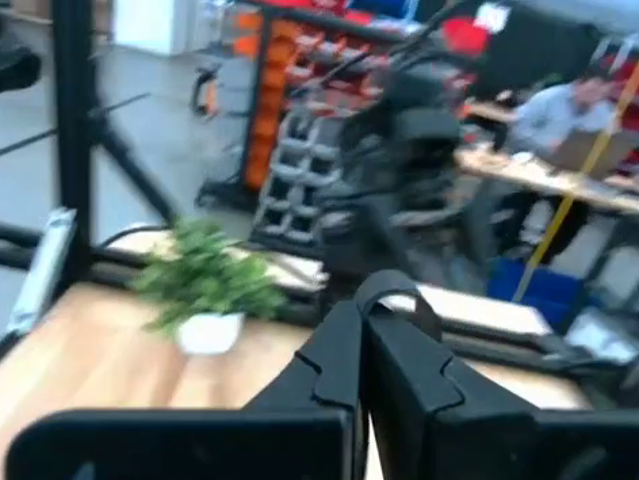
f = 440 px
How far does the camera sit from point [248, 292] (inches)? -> 18.6 inches
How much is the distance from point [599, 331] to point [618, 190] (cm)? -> 84.3 centimetres
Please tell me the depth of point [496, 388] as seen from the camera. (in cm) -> 6.4 centimetres
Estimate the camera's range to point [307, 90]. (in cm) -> 213.8 centimetres
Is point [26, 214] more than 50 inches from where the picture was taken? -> yes
